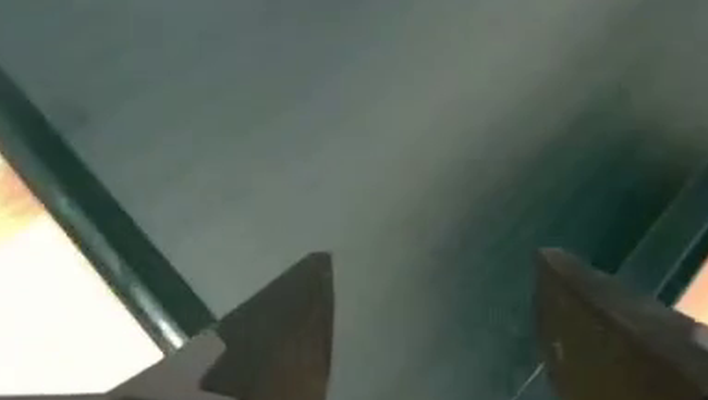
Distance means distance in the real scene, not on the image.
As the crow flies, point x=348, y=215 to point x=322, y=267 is 7 in.
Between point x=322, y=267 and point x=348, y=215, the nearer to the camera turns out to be point x=322, y=267.
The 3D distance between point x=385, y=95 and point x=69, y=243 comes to 6 in.
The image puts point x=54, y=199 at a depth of 9 in.
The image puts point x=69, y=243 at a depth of 10 in.
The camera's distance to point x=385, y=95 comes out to 12 in.
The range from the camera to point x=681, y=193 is 12 in.
